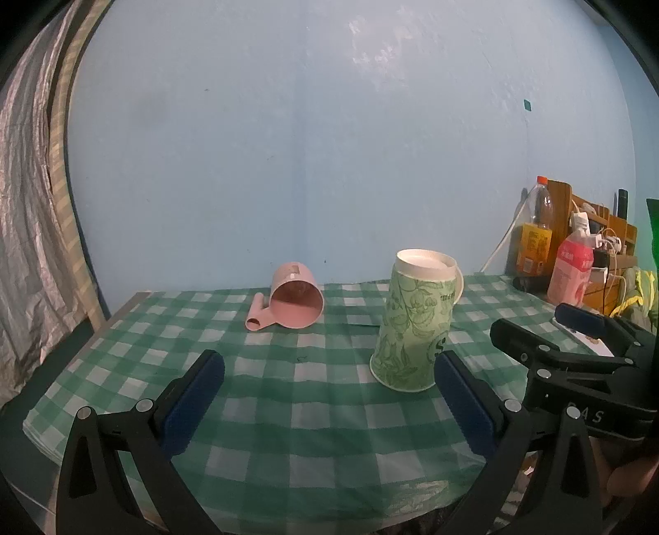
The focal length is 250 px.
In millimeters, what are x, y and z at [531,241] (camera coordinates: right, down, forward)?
(486, -87, 459)

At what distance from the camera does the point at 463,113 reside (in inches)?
15.69

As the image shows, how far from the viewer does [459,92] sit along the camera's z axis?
379mm

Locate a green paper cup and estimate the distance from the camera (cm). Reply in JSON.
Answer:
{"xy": [416, 325], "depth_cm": 21.6}

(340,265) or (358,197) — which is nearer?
(358,197)

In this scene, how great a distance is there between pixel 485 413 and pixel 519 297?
0.517m

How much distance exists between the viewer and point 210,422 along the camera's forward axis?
0.191m

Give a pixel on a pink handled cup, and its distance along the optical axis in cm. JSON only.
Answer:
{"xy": [295, 296], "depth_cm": 42.9}

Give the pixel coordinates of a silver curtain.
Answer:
(29, 231)

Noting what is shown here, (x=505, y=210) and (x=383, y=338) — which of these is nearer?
(x=383, y=338)

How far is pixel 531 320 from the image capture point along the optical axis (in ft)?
1.133

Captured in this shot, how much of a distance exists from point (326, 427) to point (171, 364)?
204 mm

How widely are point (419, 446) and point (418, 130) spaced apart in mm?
500

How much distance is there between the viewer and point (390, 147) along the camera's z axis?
1.368 ft

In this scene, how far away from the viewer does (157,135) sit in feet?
1.132

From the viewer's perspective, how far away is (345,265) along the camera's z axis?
1.612ft

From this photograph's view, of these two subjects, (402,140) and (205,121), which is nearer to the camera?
(205,121)

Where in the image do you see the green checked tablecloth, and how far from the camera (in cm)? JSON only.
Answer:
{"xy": [313, 383], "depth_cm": 25.3}

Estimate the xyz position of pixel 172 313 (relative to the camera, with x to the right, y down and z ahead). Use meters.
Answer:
(-0.264, 0.062, 0.370)

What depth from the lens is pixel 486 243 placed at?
516mm

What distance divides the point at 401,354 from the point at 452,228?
1.223 feet
